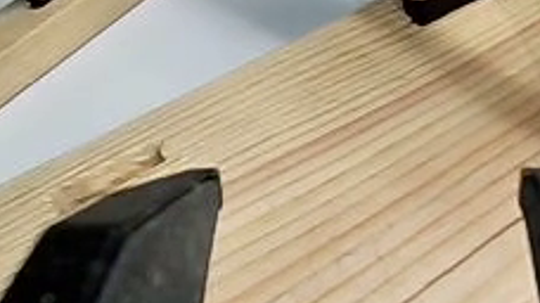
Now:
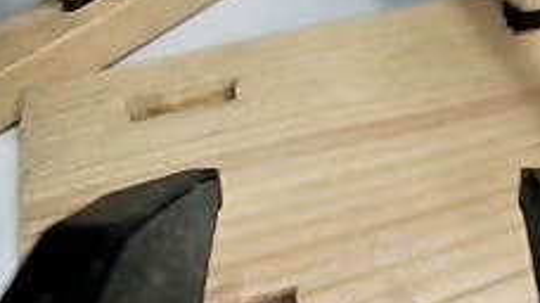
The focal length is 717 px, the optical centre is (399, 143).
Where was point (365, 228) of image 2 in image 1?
[323, 244]
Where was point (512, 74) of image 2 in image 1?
[430, 62]
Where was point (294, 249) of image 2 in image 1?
[261, 284]
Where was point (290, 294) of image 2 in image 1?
out of view
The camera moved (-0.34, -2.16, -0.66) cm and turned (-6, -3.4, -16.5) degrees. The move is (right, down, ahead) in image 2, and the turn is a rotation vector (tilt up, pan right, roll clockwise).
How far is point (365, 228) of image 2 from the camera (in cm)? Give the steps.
In image 1: (323, 244)
Lens distortion: small
Corrected for the turn = (323, 244) rotated by (6, 3.4, 16.5) degrees = (351, 150)
Parallax in y = 150 − 228 = -78 px
Pixels from centre = 150 − 143 = 7 px
Depth = (focal length × move down − pixels from centre × move ahead) ÷ parallax = (717 × (-2.16) − 7 × (-0.66)) ÷ (-78) = (-1548.72 − (-4.62)) ÷ (-78) = -1544.1 ÷ (-78) = 19.8 cm
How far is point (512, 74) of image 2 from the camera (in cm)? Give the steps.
In image 1: (430, 62)
Lens distortion: small
Corrected for the turn = (430, 62) rotated by (6, 3.4, 16.5) degrees = (506, 4)
Parallax in y = 4 − 74 = -70 px
Pixels from centre = 4 − 143 = -139 px
Depth = (focal length × move down − pixels from centre × move ahead) ÷ parallax = (717 × (-2.16) − (-139) × (-0.66)) ÷ (-70) = (-1548.72 − 91.74) ÷ (-70) = -1640.46 ÷ (-70) = 23.4 cm
